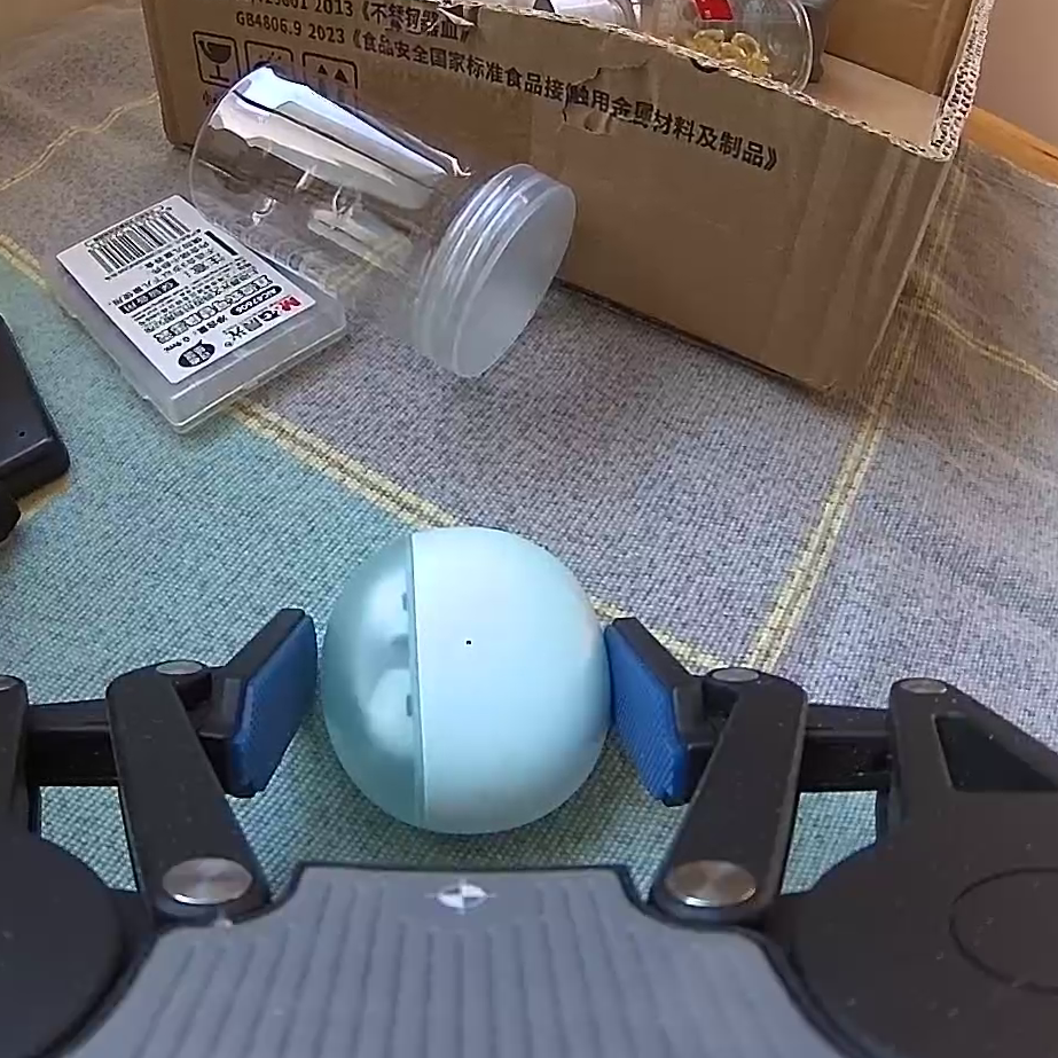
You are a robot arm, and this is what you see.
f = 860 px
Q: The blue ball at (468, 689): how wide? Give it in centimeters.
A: About 4.5 cm.
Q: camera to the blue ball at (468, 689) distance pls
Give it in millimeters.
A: Looks like 119 mm.
